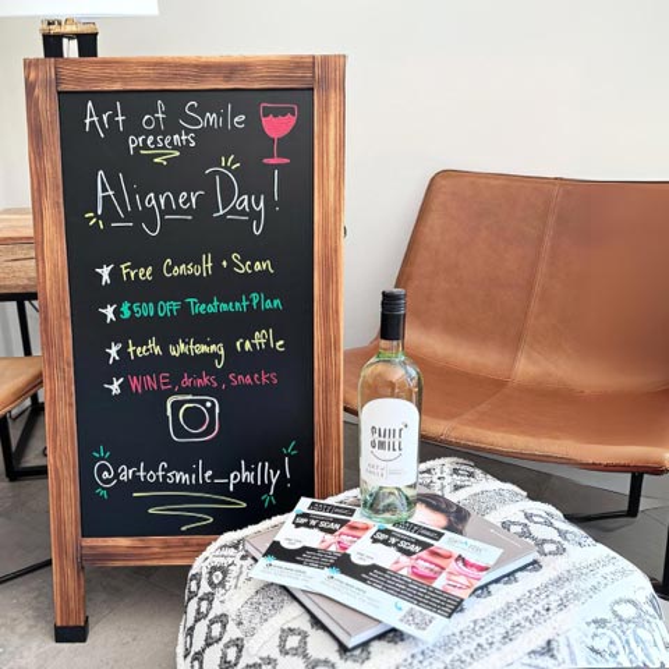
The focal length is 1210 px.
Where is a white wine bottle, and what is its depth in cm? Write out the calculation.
Position in the image: (389, 420)
Opposite edges: (386, 520), (395, 289)
Size in the image = sqrt((395 - 386)**2 + (520 - 289)**2) = 231 px
Physical size ~ 30.9 cm
Distance = focal length * physical size / size in the image = 1210 * 30.9 / 231 = 161.9 cm
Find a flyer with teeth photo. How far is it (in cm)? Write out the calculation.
Position in the image: (409, 576)
Opposite edges: (318, 583), (489, 567)
Size in the image = sqrt((489 - 318)**2 + (583 - 567)**2) = 172 px
Physical size ~ 21.6 cm
Distance = focal length * physical size / size in the image = 1210 * 21.6 / 172 = 152.0 cm
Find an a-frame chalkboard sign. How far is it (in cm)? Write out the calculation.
Position in the image: (184, 298)
Opposite edges: (84, 637), (205, 60)
Size in the image = sqrt((205 - 84)**2 + (637 - 60)**2) = 590 px
Physical size ~ 90.0 cm
Distance = focal length * physical size / size in the image = 1210 * 90.0 / 590 = 184.6 cm
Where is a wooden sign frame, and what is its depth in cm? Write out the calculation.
Position in the image: (59, 286)
Opposite edges: (84, 637), (222, 60)
Size in the image = sqrt((222 - 84)**2 + (637 - 60)**2) = 593 px
Physical size ~ 89.8 cm
Distance = focal length * physical size / size in the image = 1210 * 89.8 / 593 = 183.2 cm
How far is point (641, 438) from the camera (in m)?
1.95
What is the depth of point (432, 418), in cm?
207.7
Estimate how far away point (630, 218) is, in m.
2.25
